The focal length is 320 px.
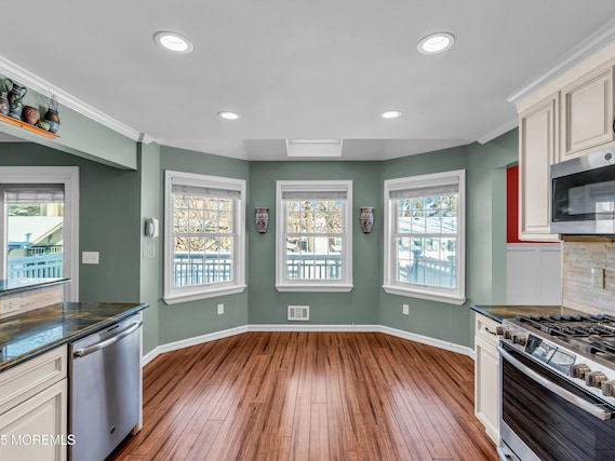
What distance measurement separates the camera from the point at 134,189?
3377mm

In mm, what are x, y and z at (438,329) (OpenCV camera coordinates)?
(1619, 1230, 3913)

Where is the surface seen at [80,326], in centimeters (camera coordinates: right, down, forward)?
(-127, 54, 180)

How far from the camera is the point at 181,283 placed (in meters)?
4.01

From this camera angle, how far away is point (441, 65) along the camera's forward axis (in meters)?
1.84

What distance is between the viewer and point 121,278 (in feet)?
11.1

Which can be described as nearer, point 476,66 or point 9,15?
point 9,15

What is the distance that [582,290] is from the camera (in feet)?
6.79

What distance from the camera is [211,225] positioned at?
4271mm

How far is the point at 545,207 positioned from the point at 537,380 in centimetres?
106

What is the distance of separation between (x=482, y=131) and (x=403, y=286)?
2133 millimetres

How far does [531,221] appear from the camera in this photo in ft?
6.88

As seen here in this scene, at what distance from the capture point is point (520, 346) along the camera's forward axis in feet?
5.47

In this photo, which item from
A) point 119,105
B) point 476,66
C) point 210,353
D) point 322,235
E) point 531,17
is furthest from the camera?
point 322,235

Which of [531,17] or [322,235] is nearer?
[531,17]

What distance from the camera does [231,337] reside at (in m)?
4.33

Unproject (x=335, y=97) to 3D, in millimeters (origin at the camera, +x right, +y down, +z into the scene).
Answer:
(205, -962, 2303)

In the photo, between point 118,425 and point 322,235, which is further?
point 322,235

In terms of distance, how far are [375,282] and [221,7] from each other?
3775 millimetres

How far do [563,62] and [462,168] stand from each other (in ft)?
6.62

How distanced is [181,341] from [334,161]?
10.1 ft

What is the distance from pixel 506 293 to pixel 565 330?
2055 mm

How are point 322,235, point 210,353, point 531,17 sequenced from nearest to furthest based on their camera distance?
point 531,17, point 210,353, point 322,235
